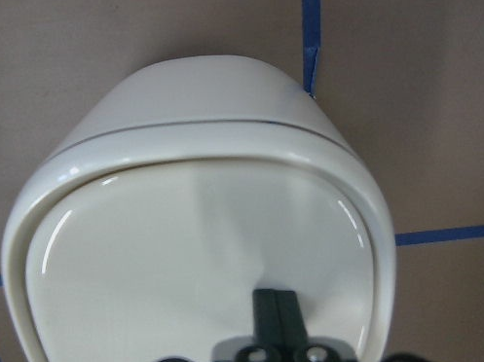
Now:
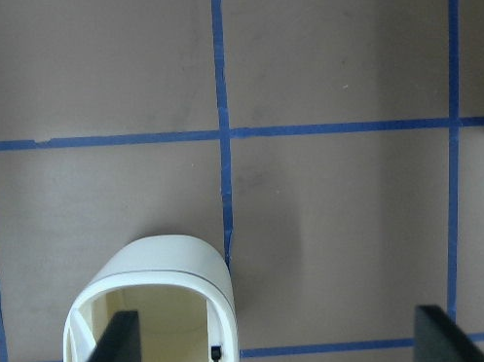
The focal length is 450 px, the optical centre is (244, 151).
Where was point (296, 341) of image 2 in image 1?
[417, 226]
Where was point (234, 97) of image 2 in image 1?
out of view
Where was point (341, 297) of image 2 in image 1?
out of view
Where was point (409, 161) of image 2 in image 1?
out of view
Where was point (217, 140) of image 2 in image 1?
out of view
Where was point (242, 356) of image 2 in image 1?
hidden
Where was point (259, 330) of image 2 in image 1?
hidden
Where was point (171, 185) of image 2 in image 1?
out of view
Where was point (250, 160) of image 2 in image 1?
out of view
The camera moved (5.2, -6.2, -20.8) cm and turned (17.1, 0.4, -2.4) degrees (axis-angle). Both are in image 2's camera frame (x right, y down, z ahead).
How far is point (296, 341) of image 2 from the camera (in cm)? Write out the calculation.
In image 1: (417, 226)
Lens distortion: small
Corrected for the turn = (417, 226) rotated by (-17.1, -0.4, 2.4) degrees = (425, 384)
Shift in x = 425 − 296 = 129 px
Pixels from centre = 425 − 244 = 181 px
Depth = (focal length × move right − pixels from centre × move ahead) / shift = (450 × 5.2 − 181 × (-20.8)) / 129 = (2340 − (-3764.8)) / 129 = 6104.8 / 129 = 47.3 cm
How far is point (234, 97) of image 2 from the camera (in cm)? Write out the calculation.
In image 1: out of view, so can't triangulate
Depth by eye ≈ 44.3 cm
